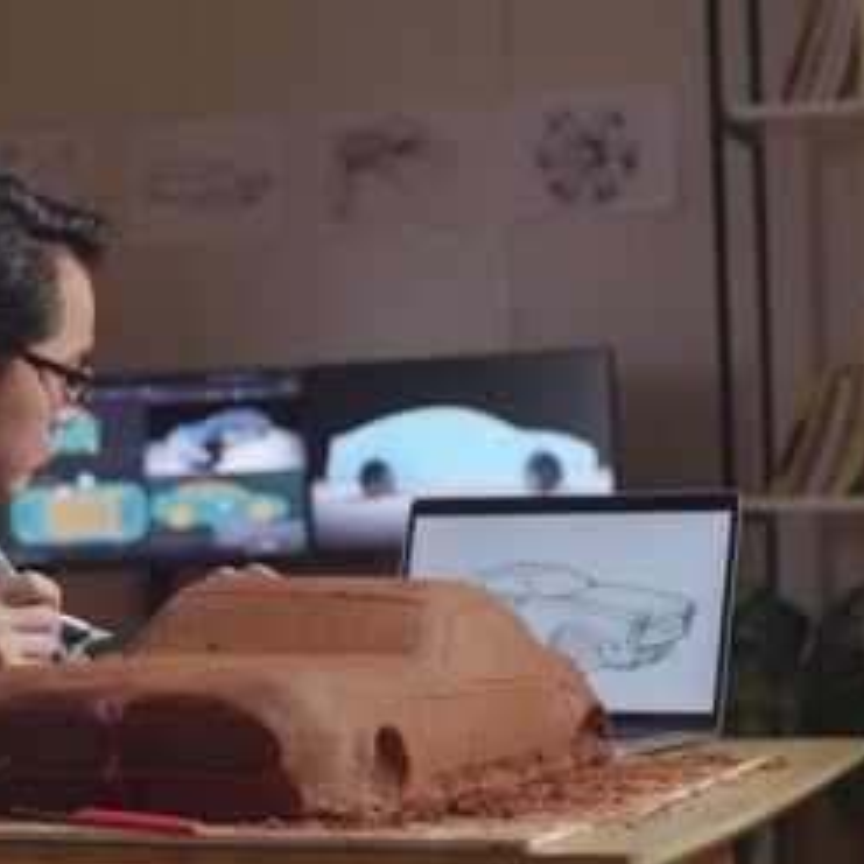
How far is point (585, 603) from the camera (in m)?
2.54
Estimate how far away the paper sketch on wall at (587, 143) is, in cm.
486.3
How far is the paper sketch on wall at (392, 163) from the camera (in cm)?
497.3
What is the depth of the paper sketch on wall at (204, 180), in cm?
510.9
